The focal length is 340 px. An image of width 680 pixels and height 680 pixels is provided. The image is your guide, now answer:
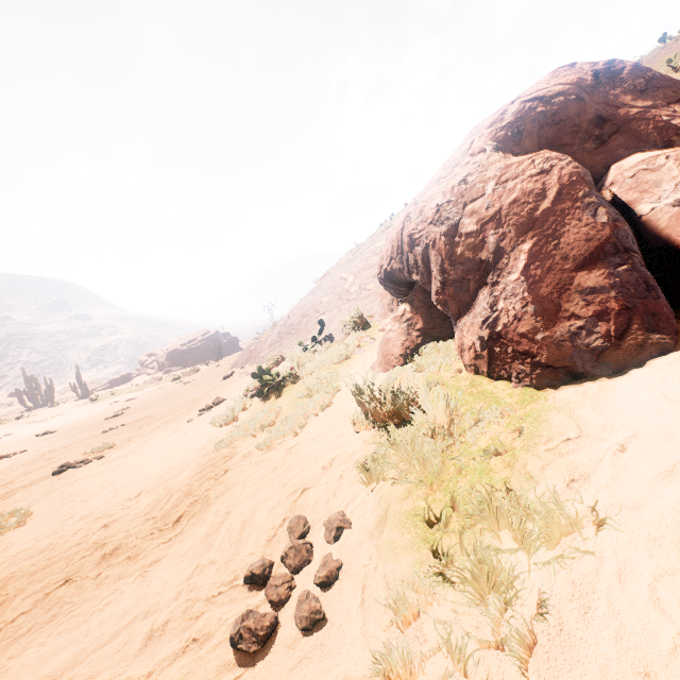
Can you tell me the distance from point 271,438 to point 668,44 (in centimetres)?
1752

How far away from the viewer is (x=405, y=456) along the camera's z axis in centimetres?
229

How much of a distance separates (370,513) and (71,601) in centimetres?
222

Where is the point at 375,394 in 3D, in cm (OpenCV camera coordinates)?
(35, 54, 338)

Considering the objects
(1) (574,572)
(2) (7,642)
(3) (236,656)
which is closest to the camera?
(1) (574,572)

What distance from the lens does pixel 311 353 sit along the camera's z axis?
6.44 meters

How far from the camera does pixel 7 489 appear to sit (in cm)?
616

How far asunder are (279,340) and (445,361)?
738 centimetres

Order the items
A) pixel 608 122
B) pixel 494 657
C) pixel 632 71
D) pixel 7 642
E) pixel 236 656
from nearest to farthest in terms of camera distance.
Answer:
pixel 494 657 → pixel 236 656 → pixel 7 642 → pixel 608 122 → pixel 632 71

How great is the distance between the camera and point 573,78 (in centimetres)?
343

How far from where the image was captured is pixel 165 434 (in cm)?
677

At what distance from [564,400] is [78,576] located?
12.7 ft

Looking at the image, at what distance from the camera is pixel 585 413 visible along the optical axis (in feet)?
6.52

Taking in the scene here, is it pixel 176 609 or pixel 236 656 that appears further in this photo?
pixel 176 609

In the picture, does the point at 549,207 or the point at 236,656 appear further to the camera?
the point at 549,207

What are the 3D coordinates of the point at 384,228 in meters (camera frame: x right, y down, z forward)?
(1.49, -3.75, 11.47)

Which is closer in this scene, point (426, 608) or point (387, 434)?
point (426, 608)

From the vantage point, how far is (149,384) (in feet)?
95.2

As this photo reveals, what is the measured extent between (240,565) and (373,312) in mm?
4796

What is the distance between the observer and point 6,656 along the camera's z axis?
203cm

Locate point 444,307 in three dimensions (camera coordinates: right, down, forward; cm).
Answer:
(99, -31, 322)

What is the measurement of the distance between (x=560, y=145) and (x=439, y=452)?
3183mm

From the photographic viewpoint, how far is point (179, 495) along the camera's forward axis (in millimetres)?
3551
